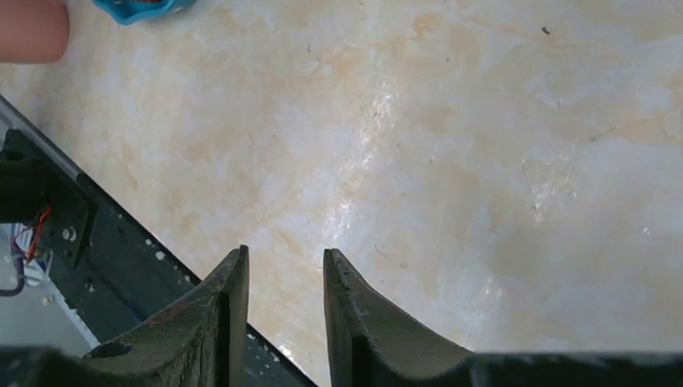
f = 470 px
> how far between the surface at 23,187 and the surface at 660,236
48.1 cm
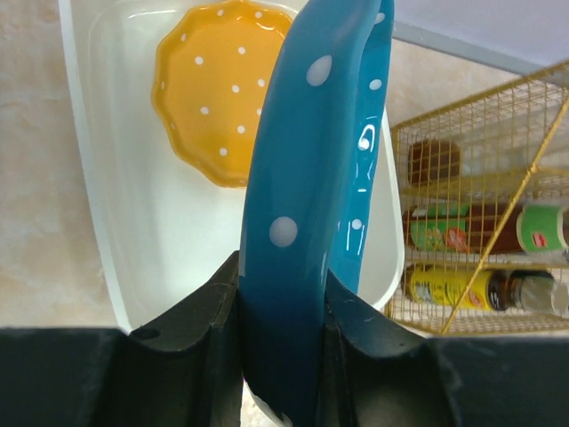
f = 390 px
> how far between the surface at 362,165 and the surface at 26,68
31.4 cm
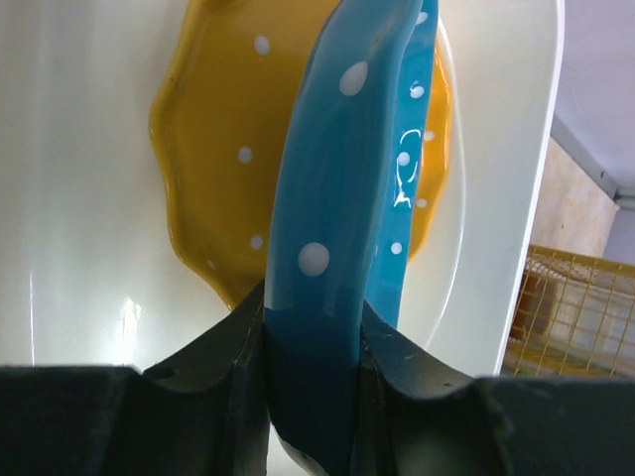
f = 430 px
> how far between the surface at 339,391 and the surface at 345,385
0.2 cm
